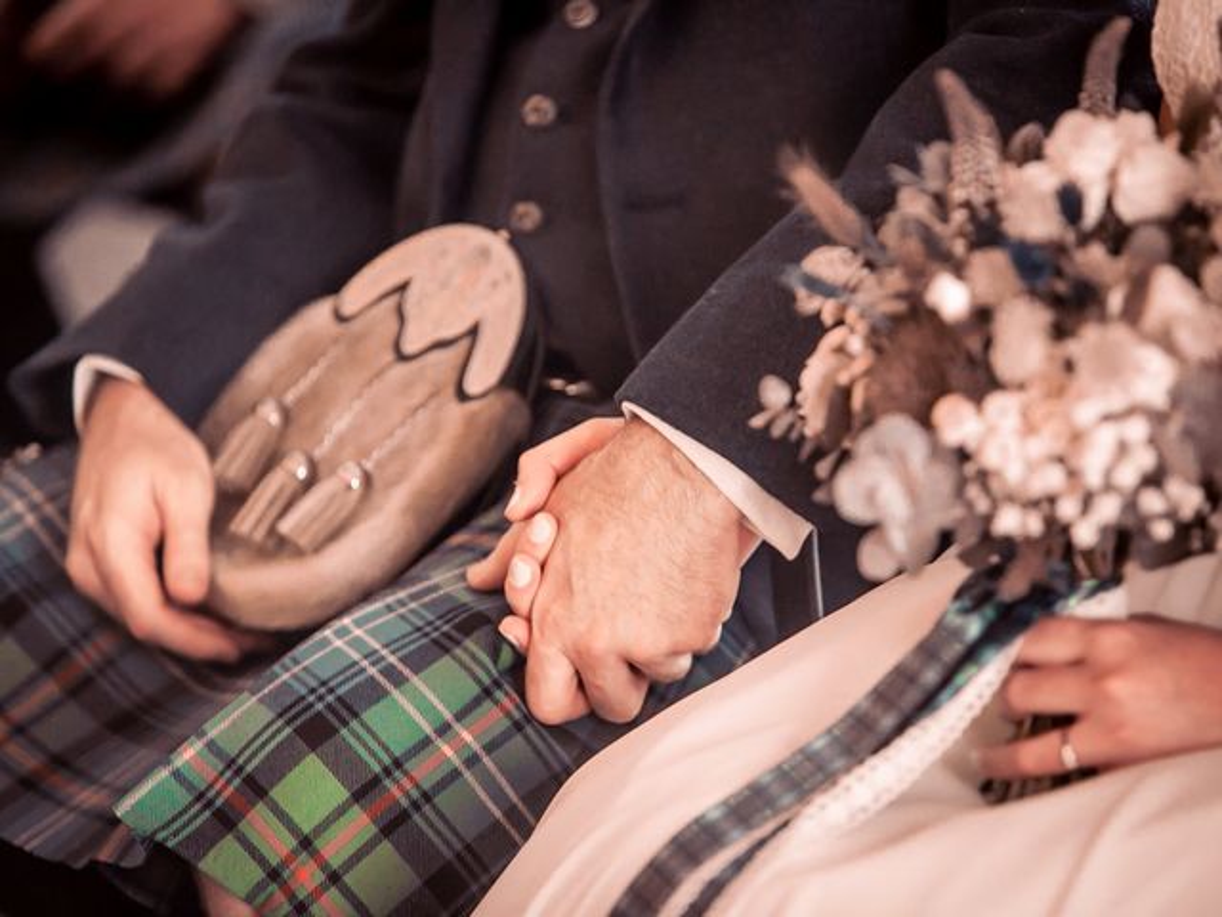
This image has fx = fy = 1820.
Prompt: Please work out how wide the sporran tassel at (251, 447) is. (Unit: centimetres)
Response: approximately 2.3cm

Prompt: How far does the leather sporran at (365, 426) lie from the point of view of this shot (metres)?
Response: approximately 0.849m

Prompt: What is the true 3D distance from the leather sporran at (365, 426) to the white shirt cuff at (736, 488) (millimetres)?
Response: approximately 209mm

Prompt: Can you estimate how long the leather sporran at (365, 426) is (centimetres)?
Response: approximately 21.7cm

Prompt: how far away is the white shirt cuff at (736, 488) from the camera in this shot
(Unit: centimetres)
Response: approximately 72.3cm

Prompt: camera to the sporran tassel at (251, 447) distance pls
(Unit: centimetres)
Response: approximately 85.9cm

